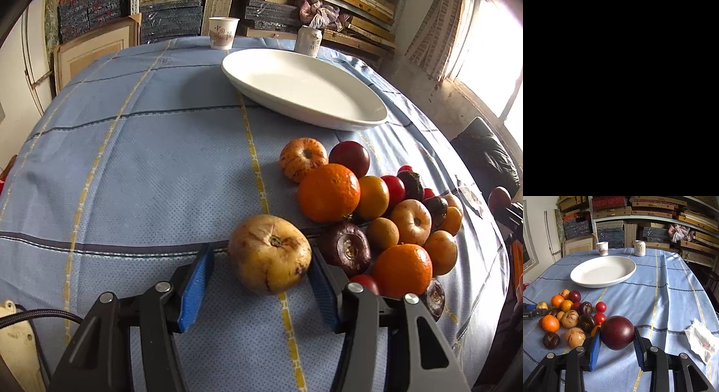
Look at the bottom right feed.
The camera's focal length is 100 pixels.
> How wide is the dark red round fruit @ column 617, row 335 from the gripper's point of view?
About 4.2 centimeters
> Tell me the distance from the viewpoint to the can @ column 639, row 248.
About 48.9 centimeters
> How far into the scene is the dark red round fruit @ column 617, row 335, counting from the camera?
About 10.8 centimeters
